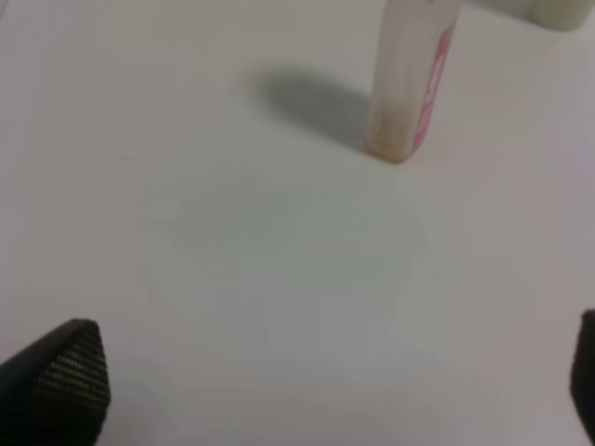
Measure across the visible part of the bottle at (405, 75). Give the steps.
Physical size ~ 4.2 cm
Opposite edges: (374, 67), (439, 84)
Size in pixels = sqrt((439 - 374)**2 + (84 - 67)**2) = 67 px
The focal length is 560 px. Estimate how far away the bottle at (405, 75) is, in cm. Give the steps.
Distance = focal length * physical size / size in pixels = 560 * 4.2 / 67 = 35.1 cm
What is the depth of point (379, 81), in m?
0.337
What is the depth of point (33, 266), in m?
0.326
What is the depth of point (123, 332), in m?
0.301
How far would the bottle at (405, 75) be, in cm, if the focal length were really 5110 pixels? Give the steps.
Distance = focal length * physical size / size in pixels = 5110 * 4.2 / 67 = 320.3 cm
